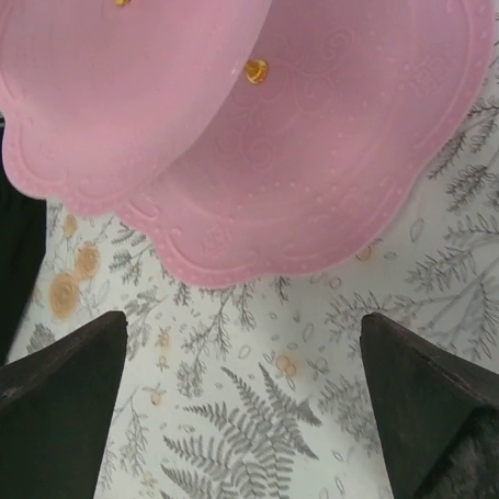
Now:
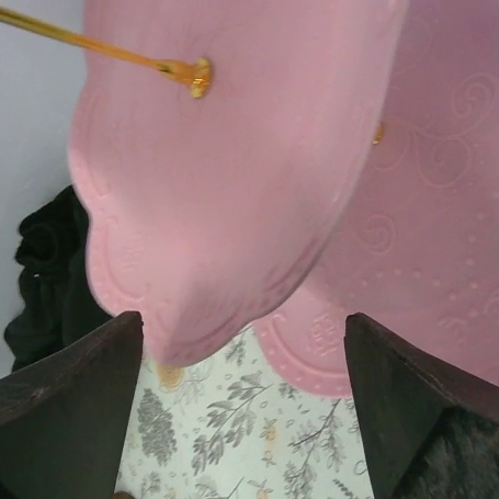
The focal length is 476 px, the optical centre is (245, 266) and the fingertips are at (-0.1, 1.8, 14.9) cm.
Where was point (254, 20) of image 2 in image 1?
out of view
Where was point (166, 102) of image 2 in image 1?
[88, 9]
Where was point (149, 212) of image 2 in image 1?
[67, 113]
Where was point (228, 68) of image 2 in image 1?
out of view
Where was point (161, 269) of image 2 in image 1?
[82, 154]
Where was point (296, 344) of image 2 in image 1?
[191, 252]
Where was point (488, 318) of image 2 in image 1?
[343, 210]
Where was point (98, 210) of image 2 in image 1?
[12, 113]
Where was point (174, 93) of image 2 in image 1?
[98, 1]
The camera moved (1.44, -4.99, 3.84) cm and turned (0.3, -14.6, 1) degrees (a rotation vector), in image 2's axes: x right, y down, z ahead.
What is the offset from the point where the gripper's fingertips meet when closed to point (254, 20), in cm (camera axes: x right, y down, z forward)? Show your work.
Same point in image 1: out of view, so can't triangulate
Estimated depth ≈ 14.8 cm
Right of the camera = (x - centre x) · depth / focal length = (254 - 245) · 14.8 / 476 = 0.3 cm
Down from the camera = (y - centre y) · depth / focal length = (20 - 266) · 14.8 / 476 = -7.6 cm
Offset = (right, down, depth) - fingertips = (0.3, -7.6, 14.8) - (-0.1, 1.8, 14.9) = (0.4, -9.4, -0.1) cm
Between the fingers? no
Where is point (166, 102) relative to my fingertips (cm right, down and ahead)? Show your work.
Same point in image 1: (88, 9)
Lens distortion: small
Corrected for the turn = (88, 9) rotated by (-0.3, 14.6, -1) degrees = (211, 26)
Shift in y = 26 - 102 = -76 px
Pixels from centre = 26 - 266 = -240 px
Depth = (focal length · move down - pixels from centre · move ahead) / shift = (476 · (-4.99) - (-240) · 3.84) / (-76) = (-2375.24 - (-921.6)) / (-76) = -1453.64 / (-76) = 19.1 cm
Right of the camera = (x - centre x) · depth / focal length = (166 - 245) · 19.1 / 476 = -3.2 cm
Down from the camera = (y - centre y) · depth / focal length = (102 - 266) · 19.1 / 476 = -6.6 cm
Offset = (right, down, depth) - fingertips = (-3.2, -6.6, 19.1) - (-0.1, 1.8, 14.9) = (-3.1, -8.4, 4.2) cm
Between the fingers? no
